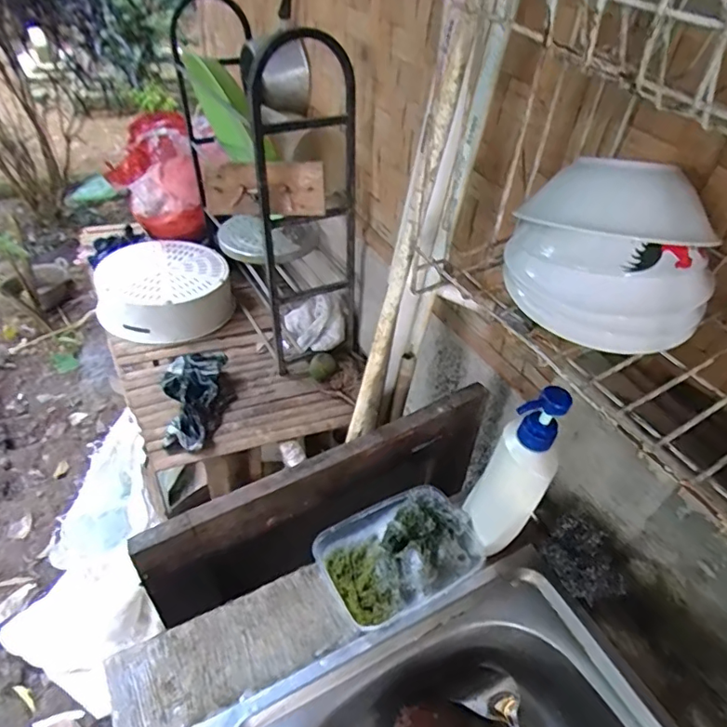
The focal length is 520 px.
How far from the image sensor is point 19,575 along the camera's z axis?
56.12 inches

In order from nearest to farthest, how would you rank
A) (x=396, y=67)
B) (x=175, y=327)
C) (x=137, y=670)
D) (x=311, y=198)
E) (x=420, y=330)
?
(x=137, y=670) → (x=420, y=330) → (x=396, y=67) → (x=311, y=198) → (x=175, y=327)

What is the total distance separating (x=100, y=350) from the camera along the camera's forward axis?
204.6 centimetres

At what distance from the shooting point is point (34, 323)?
2343 millimetres

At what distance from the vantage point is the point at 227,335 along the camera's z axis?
48.77 inches

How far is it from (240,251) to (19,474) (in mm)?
1178

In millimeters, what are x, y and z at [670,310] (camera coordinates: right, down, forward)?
(238, -41, 405)

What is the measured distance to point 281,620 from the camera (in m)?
0.546

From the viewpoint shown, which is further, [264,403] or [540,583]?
[264,403]

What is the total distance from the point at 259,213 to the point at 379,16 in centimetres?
36.9

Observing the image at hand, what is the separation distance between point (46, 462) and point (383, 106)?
1591mm

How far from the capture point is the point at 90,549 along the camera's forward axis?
101.8cm

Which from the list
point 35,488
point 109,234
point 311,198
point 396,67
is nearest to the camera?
point 396,67

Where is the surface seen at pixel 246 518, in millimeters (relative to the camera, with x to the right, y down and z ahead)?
(-136, 181, 610)

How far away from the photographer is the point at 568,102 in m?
0.574

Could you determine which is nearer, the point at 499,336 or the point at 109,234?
the point at 499,336

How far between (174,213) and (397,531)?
43.45 inches

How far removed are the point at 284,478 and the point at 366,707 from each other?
25.6 centimetres

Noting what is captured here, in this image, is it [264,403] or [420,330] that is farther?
[264,403]

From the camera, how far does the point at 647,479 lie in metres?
0.529

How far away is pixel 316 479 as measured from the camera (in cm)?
63.7

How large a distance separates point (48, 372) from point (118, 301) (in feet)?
3.991

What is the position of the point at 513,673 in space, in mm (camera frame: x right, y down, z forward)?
(170, 351, 591)
